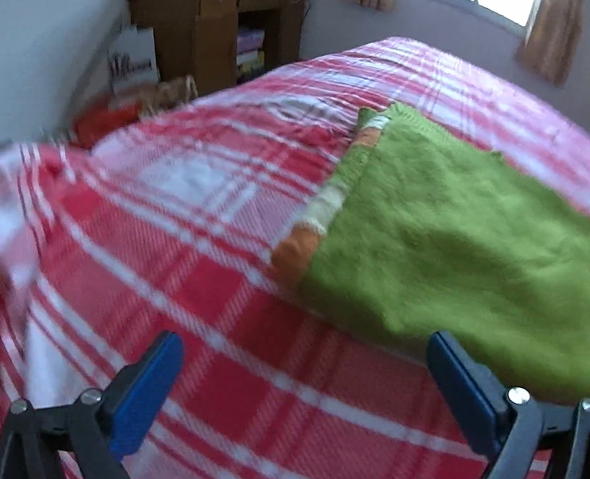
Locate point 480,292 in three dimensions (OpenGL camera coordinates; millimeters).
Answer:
(112, -31, -153)

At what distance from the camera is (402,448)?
0.10 metres

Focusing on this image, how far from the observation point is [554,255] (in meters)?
0.19

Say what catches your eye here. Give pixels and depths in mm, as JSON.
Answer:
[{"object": "wooden desk", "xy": [213, 29], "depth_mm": 1168}, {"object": "white bag", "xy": [134, 58], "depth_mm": 1209}]

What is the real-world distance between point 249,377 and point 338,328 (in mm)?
50

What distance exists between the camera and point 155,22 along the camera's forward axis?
110.9cm

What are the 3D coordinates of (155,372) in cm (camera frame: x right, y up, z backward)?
(-4.6, -4.4, -8.4)

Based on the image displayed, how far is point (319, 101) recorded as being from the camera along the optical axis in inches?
12.05

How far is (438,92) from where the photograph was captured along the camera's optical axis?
450 mm

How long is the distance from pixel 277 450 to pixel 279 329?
2.31 inches

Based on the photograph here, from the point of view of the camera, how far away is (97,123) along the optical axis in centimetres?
112.9

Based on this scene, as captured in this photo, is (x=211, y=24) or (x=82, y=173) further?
(x=211, y=24)

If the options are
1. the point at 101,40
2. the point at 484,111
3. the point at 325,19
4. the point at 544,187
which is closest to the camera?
the point at 544,187

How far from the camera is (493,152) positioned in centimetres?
29.8

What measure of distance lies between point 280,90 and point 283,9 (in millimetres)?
1757

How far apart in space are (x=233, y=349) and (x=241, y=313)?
0.02m

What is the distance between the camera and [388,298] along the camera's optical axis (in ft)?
0.45

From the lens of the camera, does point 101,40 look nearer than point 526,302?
No
